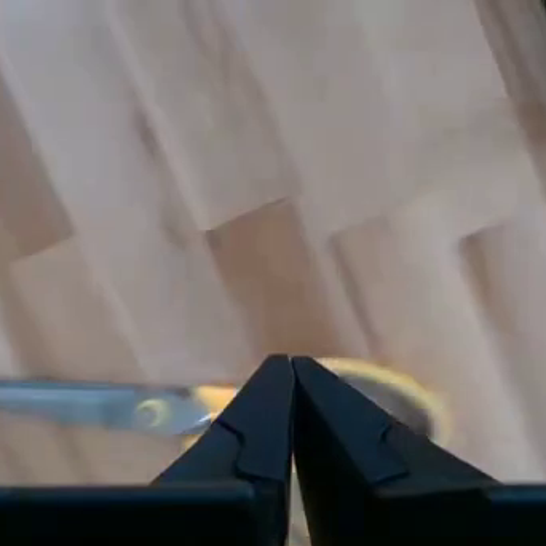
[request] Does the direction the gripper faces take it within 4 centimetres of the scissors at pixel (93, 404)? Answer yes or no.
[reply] No
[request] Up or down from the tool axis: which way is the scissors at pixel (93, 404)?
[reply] down
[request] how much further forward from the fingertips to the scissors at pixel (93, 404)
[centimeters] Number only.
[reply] 7.7
